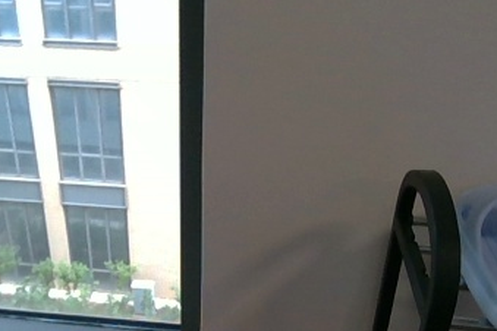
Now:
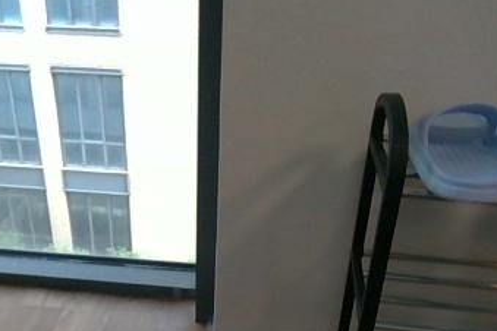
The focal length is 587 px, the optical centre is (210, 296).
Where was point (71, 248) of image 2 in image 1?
[68, 261]
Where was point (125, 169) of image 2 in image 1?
[123, 182]
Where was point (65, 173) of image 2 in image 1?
[62, 186]
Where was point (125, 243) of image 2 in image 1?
[123, 257]
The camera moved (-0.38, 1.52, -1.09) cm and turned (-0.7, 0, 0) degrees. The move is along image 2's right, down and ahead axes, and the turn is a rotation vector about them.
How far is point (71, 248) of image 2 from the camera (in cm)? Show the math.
Match in image 1: (68, 261)
Lens distortion: small
With the camera's turn undone = (68, 261) rotated by (0.7, 0, 0) degrees = (68, 254)
Parallax in y = 254 - 248 = 6 px, too small to triangulate
Estimated depth ~ 142.1 cm
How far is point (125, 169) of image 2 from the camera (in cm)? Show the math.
Match in image 1: (123, 182)
Lens distortion: small
With the camera's turn undone = (123, 182) rotated by (0.7, 0, 0) degrees = (123, 175)
Parallax in y = 175 - 169 = 6 px, too small to triangulate
Estimated depth ~ 129.3 cm
